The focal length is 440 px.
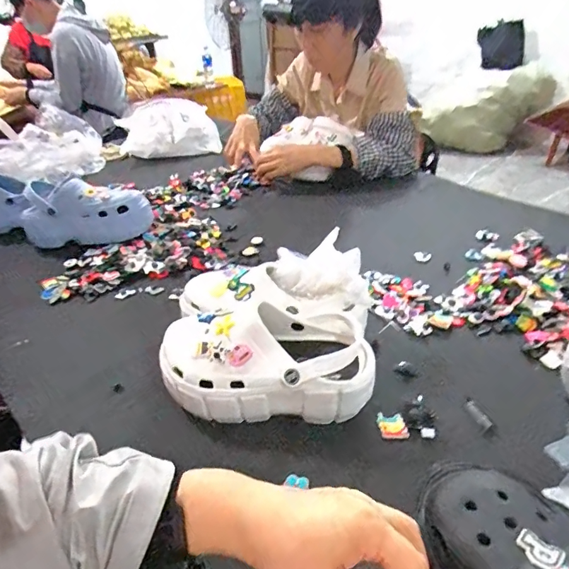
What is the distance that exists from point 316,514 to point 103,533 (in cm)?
12.2

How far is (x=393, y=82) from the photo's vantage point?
1123 mm

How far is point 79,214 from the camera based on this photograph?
2.728 ft

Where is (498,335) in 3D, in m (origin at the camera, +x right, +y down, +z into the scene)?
(0.289, 0.068, 0.590)

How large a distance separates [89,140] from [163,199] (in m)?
0.482

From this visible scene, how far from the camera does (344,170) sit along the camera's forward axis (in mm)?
1024

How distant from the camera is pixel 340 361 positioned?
0.446m

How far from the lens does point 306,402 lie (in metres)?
0.458

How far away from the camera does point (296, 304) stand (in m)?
0.539

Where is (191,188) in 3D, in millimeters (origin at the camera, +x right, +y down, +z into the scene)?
(-224, -230, 1054)

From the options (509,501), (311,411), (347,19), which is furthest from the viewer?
(347,19)

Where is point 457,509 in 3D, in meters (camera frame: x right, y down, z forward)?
(0.126, 0.164, 0.320)

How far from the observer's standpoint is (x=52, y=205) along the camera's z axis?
2.702 ft

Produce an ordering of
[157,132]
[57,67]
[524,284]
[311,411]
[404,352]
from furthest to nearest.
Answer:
[57,67]
[157,132]
[524,284]
[404,352]
[311,411]

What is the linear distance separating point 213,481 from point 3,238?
91.6 centimetres

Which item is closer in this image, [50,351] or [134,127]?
[50,351]

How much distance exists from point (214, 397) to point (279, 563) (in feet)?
0.736

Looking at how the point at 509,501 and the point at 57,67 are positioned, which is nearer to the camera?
the point at 509,501

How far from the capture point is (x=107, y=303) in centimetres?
71.8

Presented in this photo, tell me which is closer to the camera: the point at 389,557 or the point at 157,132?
the point at 389,557

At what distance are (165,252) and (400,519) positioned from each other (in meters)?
0.629

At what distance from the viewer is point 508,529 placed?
299mm

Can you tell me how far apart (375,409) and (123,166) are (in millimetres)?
1110
